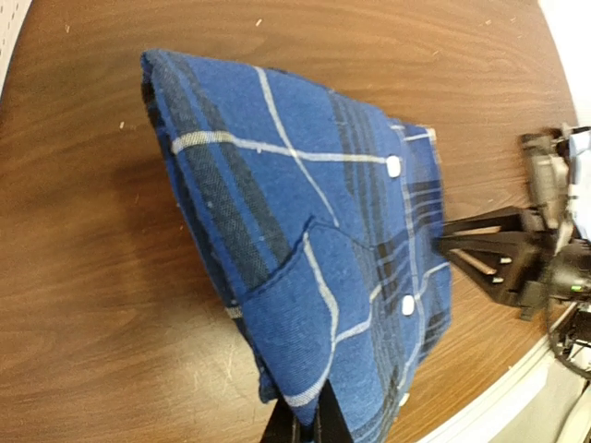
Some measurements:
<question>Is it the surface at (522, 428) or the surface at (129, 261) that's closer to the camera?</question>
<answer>the surface at (129, 261)</answer>
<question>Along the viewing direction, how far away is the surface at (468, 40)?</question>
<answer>about 0.327 m</answer>
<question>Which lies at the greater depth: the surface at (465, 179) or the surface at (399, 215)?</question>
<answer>the surface at (465, 179)</answer>
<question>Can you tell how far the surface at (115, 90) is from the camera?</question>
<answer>about 0.190 m</answer>
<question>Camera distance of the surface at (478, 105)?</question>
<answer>about 0.330 m</answer>
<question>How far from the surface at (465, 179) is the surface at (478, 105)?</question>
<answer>about 0.107 m</answer>
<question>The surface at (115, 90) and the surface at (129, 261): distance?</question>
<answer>about 0.130 m</answer>
